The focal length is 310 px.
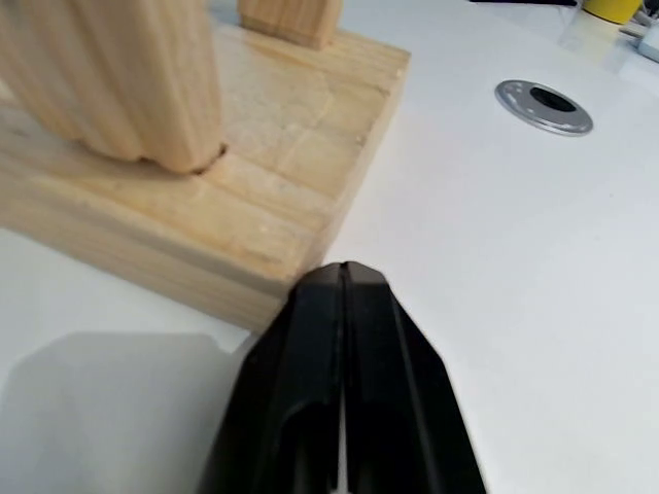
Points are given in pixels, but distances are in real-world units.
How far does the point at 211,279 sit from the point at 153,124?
38mm

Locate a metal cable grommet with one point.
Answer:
[543,107]

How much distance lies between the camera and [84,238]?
0.084 m

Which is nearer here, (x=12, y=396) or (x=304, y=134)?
(x=12, y=396)

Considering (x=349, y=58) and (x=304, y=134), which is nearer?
(x=304, y=134)

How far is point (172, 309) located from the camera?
0.279 feet

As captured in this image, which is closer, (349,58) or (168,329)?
(168,329)

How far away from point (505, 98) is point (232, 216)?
0.610ft

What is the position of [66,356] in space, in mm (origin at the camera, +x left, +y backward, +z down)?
(65, -75, 23)

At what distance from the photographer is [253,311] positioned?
0.082 metres

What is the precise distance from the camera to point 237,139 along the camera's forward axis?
0.336ft

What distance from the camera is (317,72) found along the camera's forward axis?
0.457ft

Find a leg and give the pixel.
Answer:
(124,73)

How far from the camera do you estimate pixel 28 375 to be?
0.234ft

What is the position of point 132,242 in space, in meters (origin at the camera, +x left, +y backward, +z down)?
(0.051, -0.079, -0.005)

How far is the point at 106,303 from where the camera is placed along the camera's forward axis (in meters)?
0.084

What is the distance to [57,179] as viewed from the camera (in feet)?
0.257

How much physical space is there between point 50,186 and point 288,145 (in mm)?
65

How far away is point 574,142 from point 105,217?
0.701 feet
